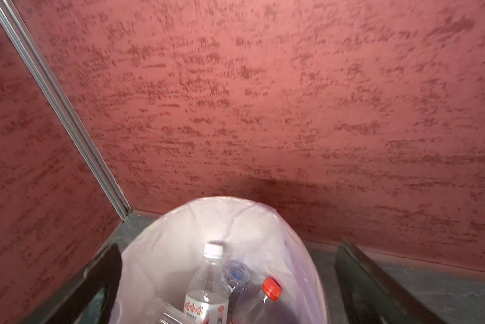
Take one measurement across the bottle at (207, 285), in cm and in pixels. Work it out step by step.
Physical size ≈ 6.4 cm
Edges: (189, 284), (229, 288)
Size in pixels = √((229 − 189)² + (288 − 284)²) = 40 px
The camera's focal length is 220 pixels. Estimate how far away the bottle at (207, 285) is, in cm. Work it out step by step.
Distance from the camera = focal length × physical size ÷ size in pixels = 220 × 6.4 ÷ 40 = 35.2 cm
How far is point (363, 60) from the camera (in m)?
0.328
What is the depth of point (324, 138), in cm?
41.4
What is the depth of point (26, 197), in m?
0.567
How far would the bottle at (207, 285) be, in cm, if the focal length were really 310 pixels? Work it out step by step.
Distance from the camera = focal length × physical size ÷ size in pixels = 310 × 6.4 ÷ 40 = 49.6 cm
